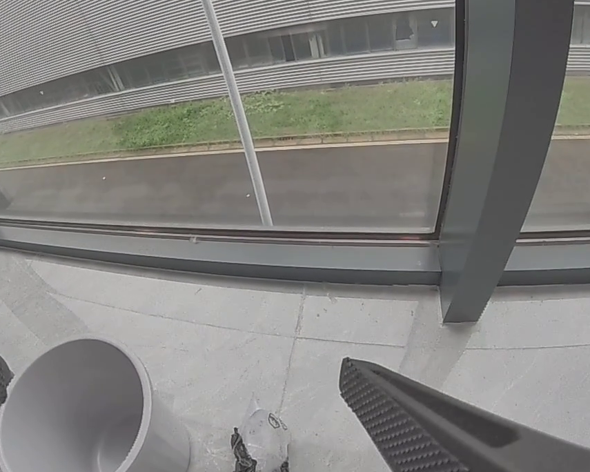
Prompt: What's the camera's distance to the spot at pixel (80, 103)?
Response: 58.1 cm.

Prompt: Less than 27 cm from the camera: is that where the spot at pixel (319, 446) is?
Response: No.

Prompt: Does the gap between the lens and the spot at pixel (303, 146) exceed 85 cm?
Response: No.

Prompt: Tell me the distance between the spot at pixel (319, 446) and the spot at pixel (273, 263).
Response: 34.1 cm.

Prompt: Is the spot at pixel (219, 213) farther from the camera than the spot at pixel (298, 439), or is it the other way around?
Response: The spot at pixel (219, 213).

